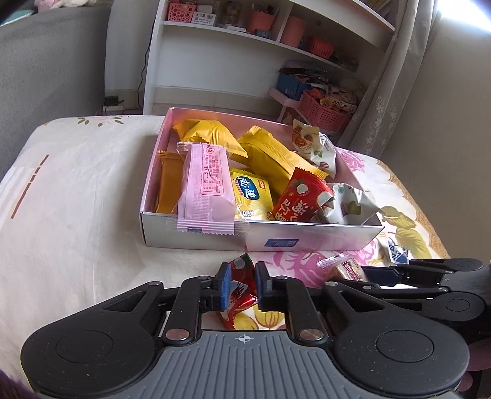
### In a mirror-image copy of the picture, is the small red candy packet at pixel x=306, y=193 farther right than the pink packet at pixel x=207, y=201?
No

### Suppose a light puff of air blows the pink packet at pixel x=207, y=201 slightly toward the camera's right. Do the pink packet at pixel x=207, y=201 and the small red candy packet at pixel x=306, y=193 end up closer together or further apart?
Closer together

